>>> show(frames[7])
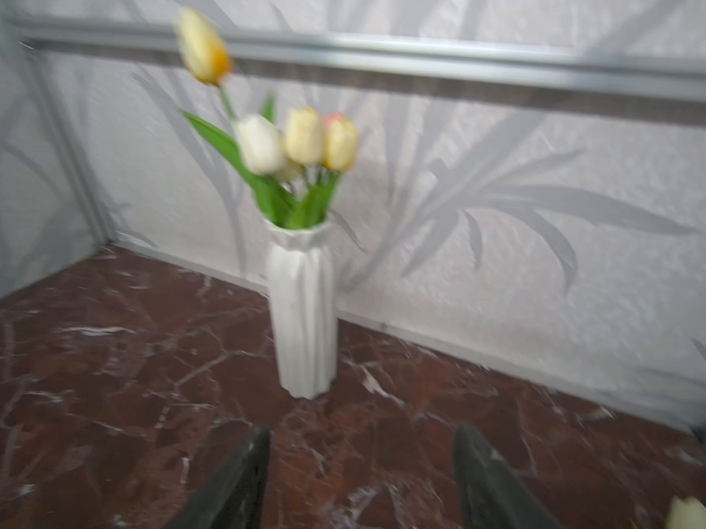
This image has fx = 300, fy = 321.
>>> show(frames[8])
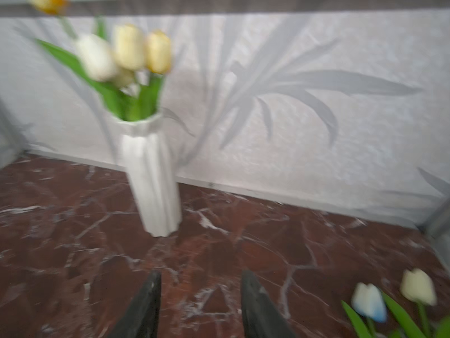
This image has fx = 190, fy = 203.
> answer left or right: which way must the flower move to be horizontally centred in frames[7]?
right
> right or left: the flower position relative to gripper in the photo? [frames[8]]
right
